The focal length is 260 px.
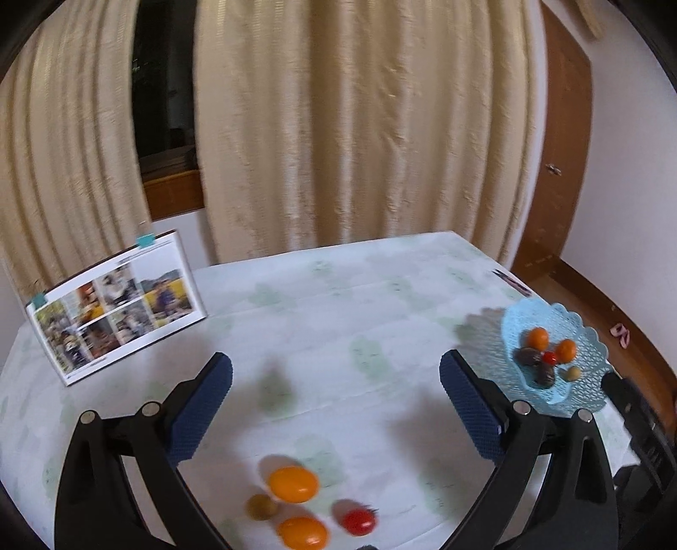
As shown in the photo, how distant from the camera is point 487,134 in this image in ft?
2.242

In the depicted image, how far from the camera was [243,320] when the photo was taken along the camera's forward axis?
0.371 m

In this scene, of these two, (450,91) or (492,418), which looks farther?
(450,91)

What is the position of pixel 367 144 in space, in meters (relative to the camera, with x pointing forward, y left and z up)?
(0.665, -0.090, 0.379)

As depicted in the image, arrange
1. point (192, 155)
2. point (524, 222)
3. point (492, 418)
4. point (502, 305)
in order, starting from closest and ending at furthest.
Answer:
1. point (492, 418)
2. point (502, 305)
3. point (192, 155)
4. point (524, 222)

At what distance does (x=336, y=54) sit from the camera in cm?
42.0

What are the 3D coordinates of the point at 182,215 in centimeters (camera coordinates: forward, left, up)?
(62.7, 43.3, 17.9)

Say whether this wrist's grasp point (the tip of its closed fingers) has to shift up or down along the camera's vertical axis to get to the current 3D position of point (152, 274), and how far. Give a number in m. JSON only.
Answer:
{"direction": "up", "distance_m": 0.041}

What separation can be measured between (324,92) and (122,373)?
712 millimetres

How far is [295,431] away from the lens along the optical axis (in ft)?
0.776

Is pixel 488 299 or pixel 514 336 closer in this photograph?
pixel 514 336

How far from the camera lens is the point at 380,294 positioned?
0.425 m

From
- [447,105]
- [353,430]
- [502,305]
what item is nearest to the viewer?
[353,430]

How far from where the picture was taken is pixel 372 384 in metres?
0.288

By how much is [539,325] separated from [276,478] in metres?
0.419

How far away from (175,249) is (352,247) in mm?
328

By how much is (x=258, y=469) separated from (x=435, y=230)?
876 millimetres

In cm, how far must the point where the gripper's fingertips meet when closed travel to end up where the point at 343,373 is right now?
18.9

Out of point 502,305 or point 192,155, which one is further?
point 192,155

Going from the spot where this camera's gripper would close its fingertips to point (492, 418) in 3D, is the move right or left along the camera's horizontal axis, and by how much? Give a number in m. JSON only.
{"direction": "right", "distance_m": 0.048}

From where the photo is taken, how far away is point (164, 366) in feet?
0.941

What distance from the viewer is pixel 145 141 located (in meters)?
0.693

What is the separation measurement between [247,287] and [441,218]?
70.6 cm

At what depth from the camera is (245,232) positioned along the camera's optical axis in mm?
680

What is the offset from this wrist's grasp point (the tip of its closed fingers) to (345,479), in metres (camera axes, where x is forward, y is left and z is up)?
(0.063, -0.009, -0.156)

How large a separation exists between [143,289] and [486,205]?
108.2 cm

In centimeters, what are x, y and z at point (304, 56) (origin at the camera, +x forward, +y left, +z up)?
(48.0, 8.0, 56.9)
